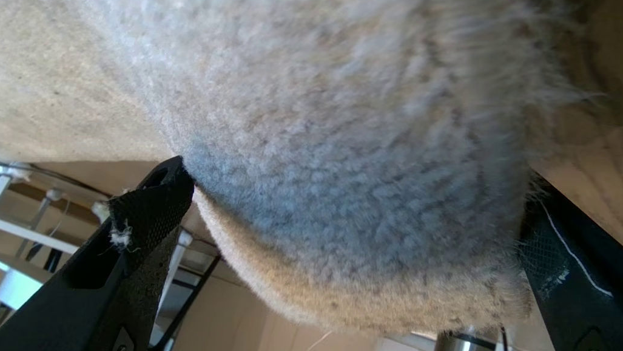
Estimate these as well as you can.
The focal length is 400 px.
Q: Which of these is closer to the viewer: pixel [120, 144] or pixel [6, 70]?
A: Pixel [6, 70].
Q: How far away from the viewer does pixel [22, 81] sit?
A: 31.1 cm.
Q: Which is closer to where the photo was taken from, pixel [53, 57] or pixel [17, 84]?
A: Pixel [53, 57].
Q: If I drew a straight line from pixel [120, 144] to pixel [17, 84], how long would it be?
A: 10.5 cm.
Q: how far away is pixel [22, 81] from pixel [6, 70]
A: 1.3 cm.
